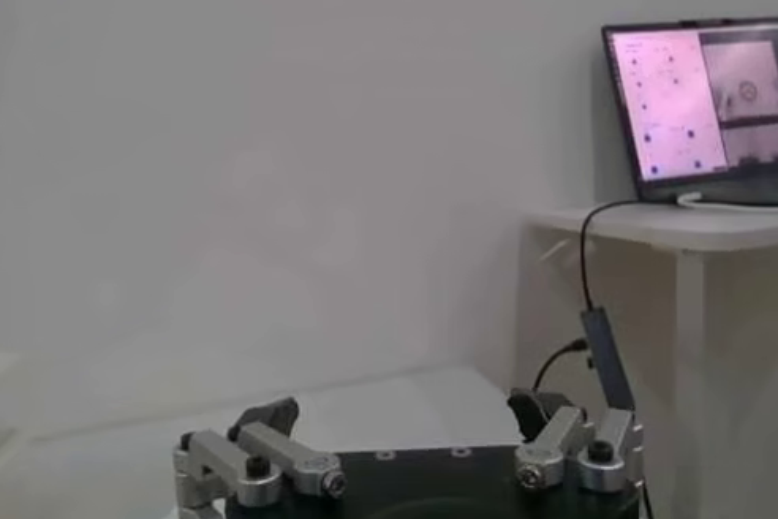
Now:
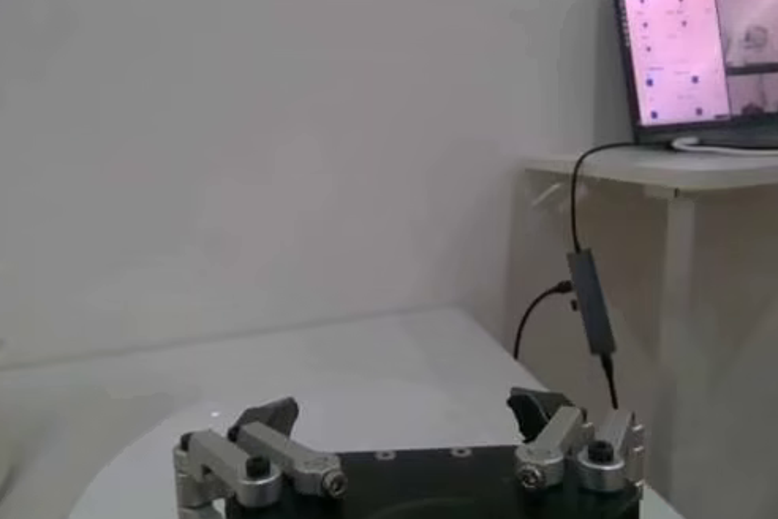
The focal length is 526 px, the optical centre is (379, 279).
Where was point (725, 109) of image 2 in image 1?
[722, 162]
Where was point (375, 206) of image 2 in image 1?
[383, 268]
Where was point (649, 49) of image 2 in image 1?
[644, 107]
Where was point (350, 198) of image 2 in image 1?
[358, 261]
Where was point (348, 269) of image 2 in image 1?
[358, 332]
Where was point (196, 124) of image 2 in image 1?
[205, 195]
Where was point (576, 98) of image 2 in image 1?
[576, 155]
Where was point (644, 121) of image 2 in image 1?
[645, 176]
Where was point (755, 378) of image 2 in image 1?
[773, 425]
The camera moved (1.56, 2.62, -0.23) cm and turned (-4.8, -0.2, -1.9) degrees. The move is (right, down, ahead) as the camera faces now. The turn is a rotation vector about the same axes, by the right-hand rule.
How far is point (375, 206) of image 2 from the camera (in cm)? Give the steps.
Match in image 1: (383, 268)
Lens distortion: small
Without the rotation = (383, 268) rotated by (4.8, 0.2, 1.9) degrees = (386, 224)
Parallax in y = 224 - 206 = 18 px
Pixels from centre = 224 - 279 = -55 px
Depth = (focal length × move down - pixels from centre × move ahead) / parallax = (526 × 2.62 - (-55) × (-0.23)) / 18 = (1378.12 - 12.65) / 18 = 1365.47 / 18 = 75.9 cm
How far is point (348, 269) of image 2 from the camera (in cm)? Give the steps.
Match in image 1: (358, 332)
Lens distortion: small
Without the rotation = (358, 332) rotated by (4.8, 0.2, 1.9) degrees = (359, 287)
Parallax in y = 287 - 269 = 18 px
Pixels from centre = 287 - 279 = 8 px
Depth = (focal length × move down - pixels from centre × move ahead) / parallax = (526 × 2.62 - 8 × (-0.23)) / 18 = (1378.12 - (-1.84)) / 18 = 1379.96 / 18 = 76.7 cm
